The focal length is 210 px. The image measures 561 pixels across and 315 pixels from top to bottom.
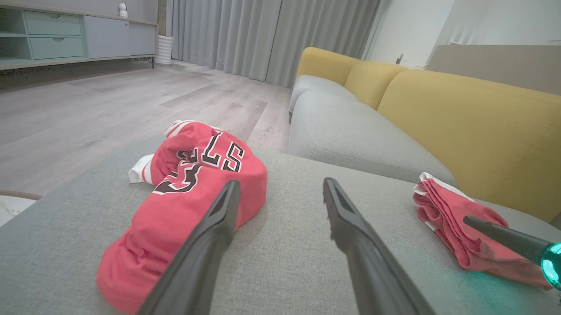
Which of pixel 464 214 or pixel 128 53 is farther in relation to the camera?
pixel 128 53

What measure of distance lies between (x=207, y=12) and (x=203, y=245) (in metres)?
4.21

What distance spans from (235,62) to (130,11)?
154.2cm

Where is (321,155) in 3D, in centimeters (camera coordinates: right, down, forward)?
(13.2, -3.7, 69.3)

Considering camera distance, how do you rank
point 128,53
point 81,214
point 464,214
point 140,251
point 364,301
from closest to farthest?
point 364,301 → point 140,251 → point 81,214 → point 464,214 → point 128,53

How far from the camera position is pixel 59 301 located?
163 millimetres

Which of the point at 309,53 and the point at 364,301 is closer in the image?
the point at 364,301

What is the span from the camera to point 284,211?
301mm

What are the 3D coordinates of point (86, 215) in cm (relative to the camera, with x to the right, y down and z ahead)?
(-22.4, 5.7, 23.8)

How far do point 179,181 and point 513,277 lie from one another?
447mm

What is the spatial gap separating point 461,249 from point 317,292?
0.22 metres

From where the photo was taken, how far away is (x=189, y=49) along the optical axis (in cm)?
355.8

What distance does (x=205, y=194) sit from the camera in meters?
0.20

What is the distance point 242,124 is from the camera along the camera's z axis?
1.65m

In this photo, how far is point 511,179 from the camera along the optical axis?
626 mm

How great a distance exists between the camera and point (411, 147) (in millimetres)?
836

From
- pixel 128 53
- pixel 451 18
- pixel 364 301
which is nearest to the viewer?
pixel 364 301

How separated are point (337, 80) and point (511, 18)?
66.38 inches

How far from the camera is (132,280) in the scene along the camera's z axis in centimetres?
16.5

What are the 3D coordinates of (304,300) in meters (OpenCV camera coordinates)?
(0.023, 0.130, 0.204)

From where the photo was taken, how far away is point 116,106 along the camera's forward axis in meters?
1.40

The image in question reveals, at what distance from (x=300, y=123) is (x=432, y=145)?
61.1 cm

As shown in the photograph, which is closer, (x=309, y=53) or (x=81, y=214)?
(x=81, y=214)
